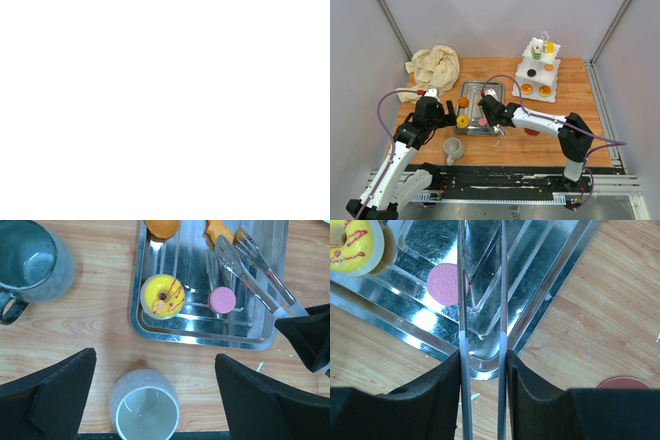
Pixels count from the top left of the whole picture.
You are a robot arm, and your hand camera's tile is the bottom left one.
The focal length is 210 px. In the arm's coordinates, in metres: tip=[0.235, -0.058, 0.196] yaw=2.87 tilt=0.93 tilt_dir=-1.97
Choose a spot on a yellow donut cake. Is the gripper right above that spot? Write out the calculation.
Yellow donut cake: at (162, 295)
Spot straight below the gripper: (136, 346)
Offset right in the picture ≈ 0.036 m
Offset up in the picture ≈ 0.077 m
Picture right, in the arm's axes = (cos(yaw), sin(yaw)) = (cos(2.87), sin(2.87)) = (-0.963, 0.268)
Picture up, in the arm's axes = (-sin(yaw), cos(yaw)) = (-0.268, -0.963)
Move = offset right · picture right + offset up · picture up = 0.036 · (-0.963, 0.268) + 0.077 · (-0.268, -0.963) = (-0.055, -0.065) m
Target = tip + move = (0.235, -0.058) + (-0.055, -0.065) = (0.180, -0.123) m
Length of the move = √((-0.055)² + (-0.065)²) = 0.085 m
Lined up (within 0.02 m)? 0.085 ≥ 0.02, so no
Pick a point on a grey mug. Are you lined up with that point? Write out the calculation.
Grey mug: at (25, 260)
Spot straight below the gripper: (136, 346)
Offset right in the picture ≈ -0.163 m
Offset up in the picture ≈ 0.122 m
Picture right, in the arm's axes = (cos(yaw), sin(yaw)) = (cos(2.87), sin(2.87)) = (-0.963, 0.268)
Picture up, in the arm's axes = (-sin(yaw), cos(yaw)) = (-0.268, -0.963)
Move = offset right · picture right + offset up · picture up = -0.163 · (-0.963, 0.268) + 0.122 · (-0.268, -0.963) = (0.124, -0.161) m
Target = tip + move = (0.235, -0.058) + (0.124, -0.161) = (0.359, -0.219) m
Length of the move = √(0.124² + (-0.161)²) = 0.203 m
Lined up (within 0.02 m)? 0.203 ≥ 0.02, so no
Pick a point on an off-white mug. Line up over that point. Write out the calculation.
Off-white mug: at (144, 407)
Spot straight below the gripper: (136, 346)
Offset right in the picture ≈ 0.014 m
Offset up in the picture ≈ -0.096 m
Picture right, in the arm's axes = (cos(yaw), sin(yaw)) = (cos(2.87), sin(2.87)) = (-0.963, 0.268)
Picture up, in the arm's axes = (-sin(yaw), cos(yaw)) = (-0.268, -0.963)
Move = offset right · picture right + offset up · picture up = 0.014 · (-0.963, 0.268) + (-0.096) · (-0.268, -0.963) = (0.012, 0.096) m
Target = tip + move = (0.235, -0.058) + (0.012, 0.096) = (0.247, 0.038) m
Length of the move = √(0.012² + 0.096²) = 0.097 m
Lined up to begin with (within 0.02 m)? 0.097 ≥ 0.02, so no
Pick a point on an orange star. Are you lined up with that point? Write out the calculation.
Orange star: at (217, 227)
Spot straight below the gripper: (136, 346)
Offset right in the picture ≈ 0.127 m
Offset up in the picture ≈ 0.198 m
Picture right, in the arm's axes = (cos(yaw), sin(yaw)) = (cos(2.87), sin(2.87)) = (-0.963, 0.268)
Picture up, in the arm's axes = (-sin(yaw), cos(yaw)) = (-0.268, -0.963)
Move = offset right · picture right + offset up · picture up = 0.127 · (-0.963, 0.268) + 0.198 · (-0.268, -0.963) = (-0.175, -0.157) m
Target = tip + move = (0.235, -0.058) + (-0.175, -0.157) = (0.060, -0.215) m
Length of the move = √((-0.175)² + (-0.157)²) = 0.235 m
Lined up (within 0.02 m)? 0.235 ≥ 0.02, so no
